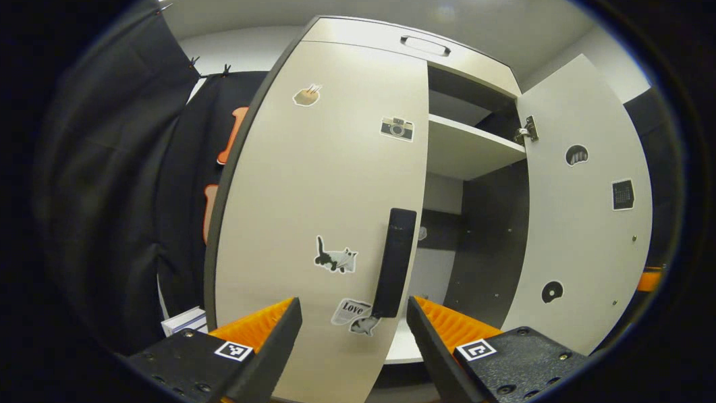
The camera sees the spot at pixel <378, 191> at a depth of eleven inches.
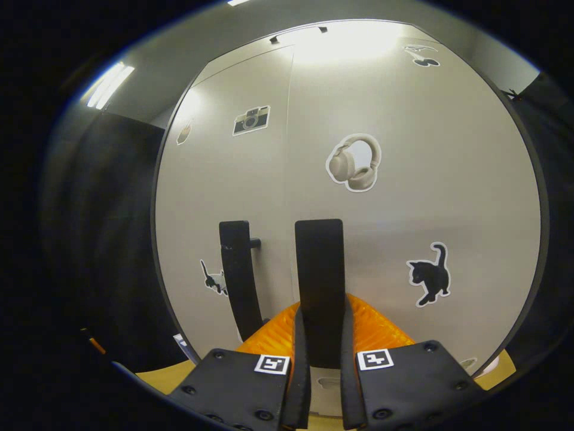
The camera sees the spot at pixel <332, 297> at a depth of five inches.
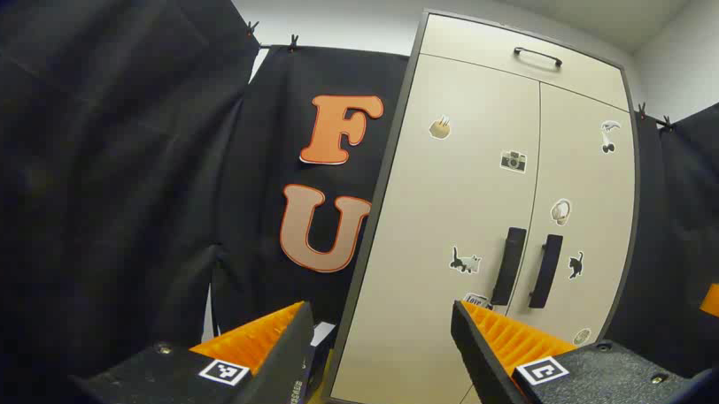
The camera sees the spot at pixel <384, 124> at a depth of thirty-seven inches.
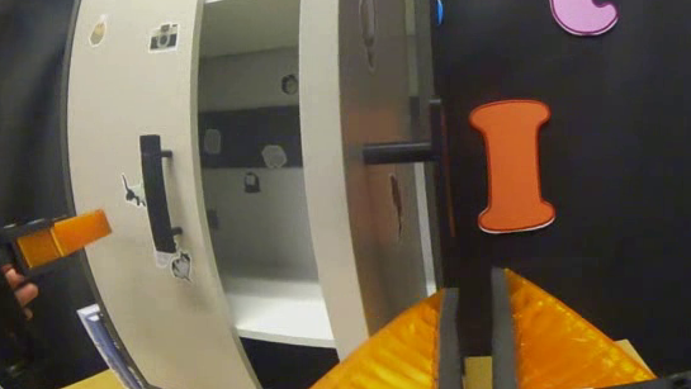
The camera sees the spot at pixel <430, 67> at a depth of thirteen inches.
